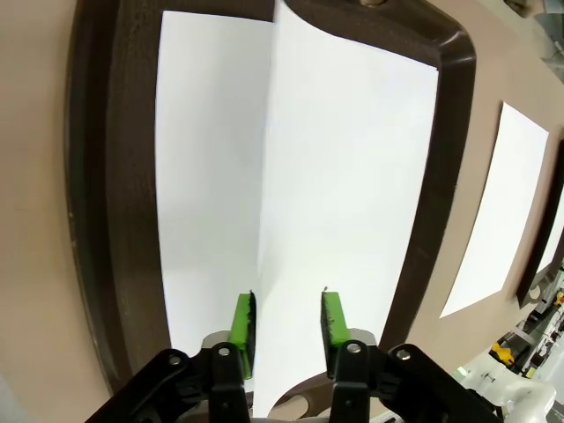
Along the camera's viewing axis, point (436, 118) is 24.6cm out.
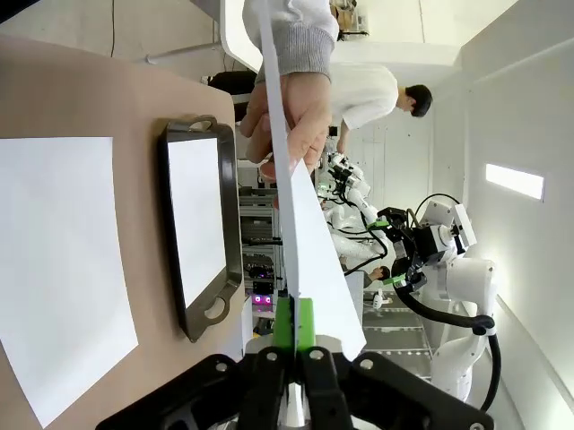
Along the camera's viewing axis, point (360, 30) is 379.1cm out.
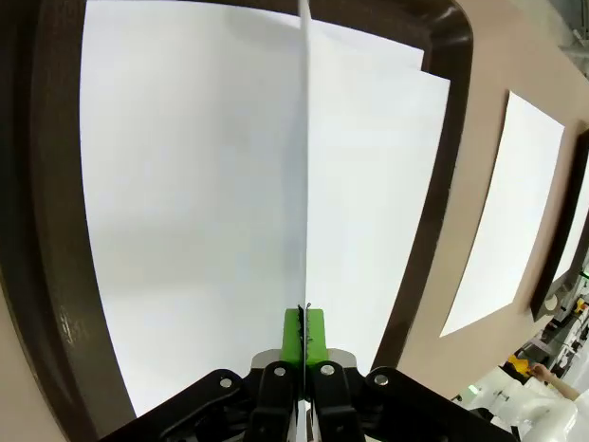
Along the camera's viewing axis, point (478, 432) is 7.4cm out.
